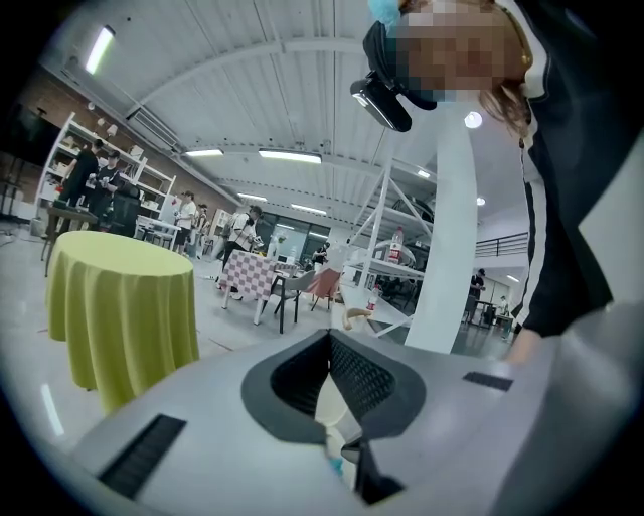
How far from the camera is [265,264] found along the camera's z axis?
160.8cm

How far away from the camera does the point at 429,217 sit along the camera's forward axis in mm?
1178

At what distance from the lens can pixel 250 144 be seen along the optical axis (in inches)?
107.06

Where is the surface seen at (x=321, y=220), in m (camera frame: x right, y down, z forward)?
(-0.077, -1.029, 4.670)

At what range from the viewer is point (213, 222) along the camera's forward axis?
14.865ft

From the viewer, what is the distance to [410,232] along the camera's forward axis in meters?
1.439

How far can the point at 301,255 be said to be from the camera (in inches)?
181.22

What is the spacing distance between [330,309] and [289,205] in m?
3.558

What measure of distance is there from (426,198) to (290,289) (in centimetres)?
183.2

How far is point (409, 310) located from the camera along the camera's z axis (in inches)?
149.00

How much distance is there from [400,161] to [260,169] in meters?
3.848

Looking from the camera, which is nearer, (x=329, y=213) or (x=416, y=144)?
(x=416, y=144)

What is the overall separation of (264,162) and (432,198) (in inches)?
145.43

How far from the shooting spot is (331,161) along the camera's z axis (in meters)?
2.622

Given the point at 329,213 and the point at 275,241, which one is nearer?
the point at 275,241

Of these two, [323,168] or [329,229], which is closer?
[323,168]

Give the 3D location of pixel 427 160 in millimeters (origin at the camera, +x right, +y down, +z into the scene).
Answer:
(1695, -1517, 1975)

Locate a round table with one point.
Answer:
(121, 301)
